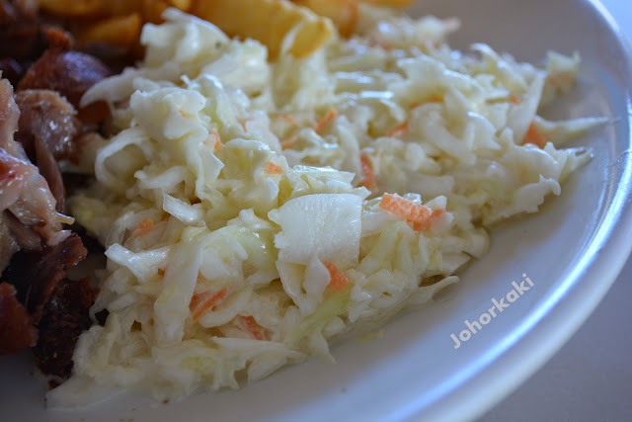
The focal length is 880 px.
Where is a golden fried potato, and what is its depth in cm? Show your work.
Location: (114, 31)
Endpoints: (77, 37), (141, 26)
Apparent span = sqrt((141 - 77)**2 + (37 - 26)**2) = 65 px
Actual span ~ 1.7 cm
Distance from the camera = focal length * actual span / apparent span = 880 * 1.7 / 65 = 23.0 cm
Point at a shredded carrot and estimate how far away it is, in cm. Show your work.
Location: (407, 210)
Endpoints: (382, 199), (437, 215)
Apparent span = sqrt((437 - 382)**2 + (215 - 199)**2) = 57 px
Actual span ~ 1.1 cm
Distance from the camera = focal length * actual span / apparent span = 880 * 1.1 / 57 = 17.0 cm
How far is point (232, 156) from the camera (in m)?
0.181
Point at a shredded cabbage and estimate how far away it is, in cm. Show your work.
Location: (297, 192)
Endpoints: (48, 401), (578, 61)
Apparent span = sqrt((578 - 48)**2 + (401 - 61)**2) = 630 px
Actual span ~ 12.9 cm
Distance from the camera = focal length * actual span / apparent span = 880 * 12.9 / 630 = 18.0 cm
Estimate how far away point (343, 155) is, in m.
0.194
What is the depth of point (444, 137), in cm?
19.5
